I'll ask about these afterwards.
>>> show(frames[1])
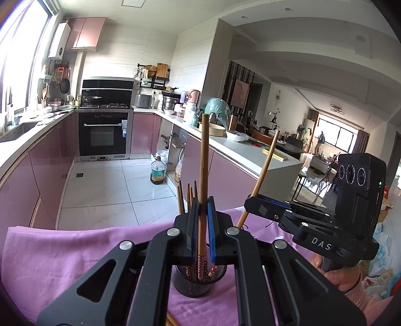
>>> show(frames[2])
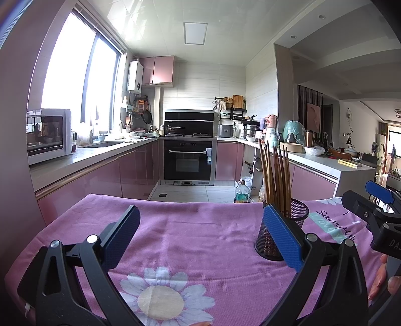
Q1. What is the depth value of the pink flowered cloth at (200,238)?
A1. About 0.29 m

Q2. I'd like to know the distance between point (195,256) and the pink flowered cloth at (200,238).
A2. About 0.05 m

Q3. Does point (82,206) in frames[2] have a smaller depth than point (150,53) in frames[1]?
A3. Yes

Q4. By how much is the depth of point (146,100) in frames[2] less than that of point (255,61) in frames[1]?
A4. 0.42 m

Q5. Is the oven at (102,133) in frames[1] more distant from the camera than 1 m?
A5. Yes

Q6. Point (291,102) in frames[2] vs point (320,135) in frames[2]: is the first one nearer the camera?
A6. Yes

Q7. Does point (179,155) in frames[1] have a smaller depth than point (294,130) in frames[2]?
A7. No

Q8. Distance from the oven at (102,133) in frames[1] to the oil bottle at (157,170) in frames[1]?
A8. About 0.98 m

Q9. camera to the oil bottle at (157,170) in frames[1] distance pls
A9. About 1.71 m

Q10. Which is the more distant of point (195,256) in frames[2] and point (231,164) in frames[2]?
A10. Point (231,164) in frames[2]

